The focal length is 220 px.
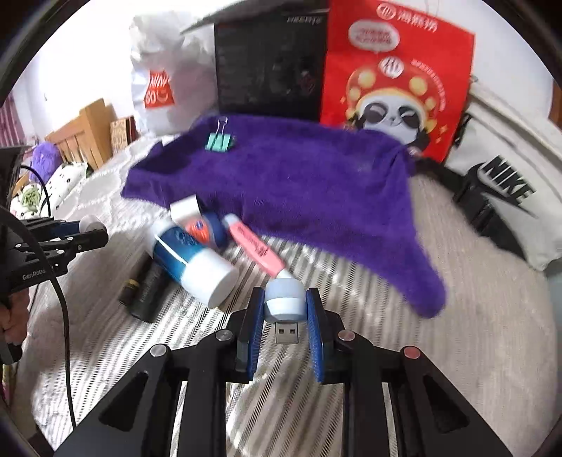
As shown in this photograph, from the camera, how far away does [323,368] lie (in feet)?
0.218

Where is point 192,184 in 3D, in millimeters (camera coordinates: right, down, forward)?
(-93, -54, 196)

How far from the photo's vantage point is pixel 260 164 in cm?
27.7

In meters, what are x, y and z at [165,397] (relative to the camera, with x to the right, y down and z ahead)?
(-0.040, 0.052, 0.048)

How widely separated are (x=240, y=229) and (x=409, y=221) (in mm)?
147

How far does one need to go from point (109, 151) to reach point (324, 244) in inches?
38.25

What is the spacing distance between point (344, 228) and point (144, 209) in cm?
23.1

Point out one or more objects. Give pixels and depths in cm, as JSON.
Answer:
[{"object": "blue-and-white bottle", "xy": [191, 258], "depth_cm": 13.4}, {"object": "purple towel", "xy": [298, 190], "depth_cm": 23.8}, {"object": "green binder clip", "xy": [219, 141], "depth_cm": 30.2}, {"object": "pink tube", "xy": [254, 246], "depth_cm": 17.5}, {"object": "black box", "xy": [147, 291], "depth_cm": 14.4}, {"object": "pale blue USB stick", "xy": [284, 298], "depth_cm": 10.6}]

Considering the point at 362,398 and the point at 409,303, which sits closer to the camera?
the point at 362,398

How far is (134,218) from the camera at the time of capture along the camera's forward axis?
0.216 m

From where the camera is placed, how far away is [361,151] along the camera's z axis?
289mm

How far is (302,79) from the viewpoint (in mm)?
289

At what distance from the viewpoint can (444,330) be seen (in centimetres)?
13.2

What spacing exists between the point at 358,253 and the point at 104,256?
0.262m

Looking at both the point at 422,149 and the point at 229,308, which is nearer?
the point at 229,308

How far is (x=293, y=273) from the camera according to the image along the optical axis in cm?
17.3

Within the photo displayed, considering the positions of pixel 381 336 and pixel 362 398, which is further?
pixel 381 336

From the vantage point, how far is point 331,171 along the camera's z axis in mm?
266
